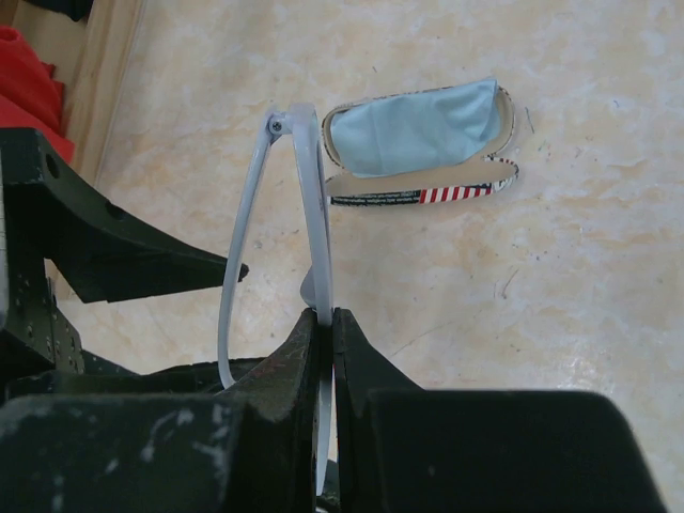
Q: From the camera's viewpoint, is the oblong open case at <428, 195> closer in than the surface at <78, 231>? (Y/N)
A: N.
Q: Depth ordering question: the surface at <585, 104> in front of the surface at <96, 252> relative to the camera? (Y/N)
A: N.
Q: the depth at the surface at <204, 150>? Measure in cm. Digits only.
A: 45.3
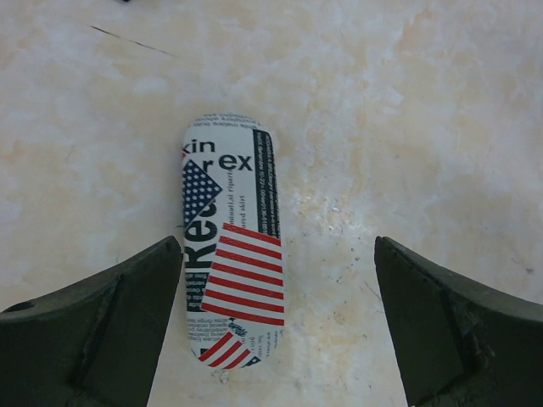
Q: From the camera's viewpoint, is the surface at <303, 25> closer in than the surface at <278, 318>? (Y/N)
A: N.
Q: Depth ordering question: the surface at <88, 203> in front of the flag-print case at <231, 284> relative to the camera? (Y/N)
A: N.
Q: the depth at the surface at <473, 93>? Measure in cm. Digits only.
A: 27.4
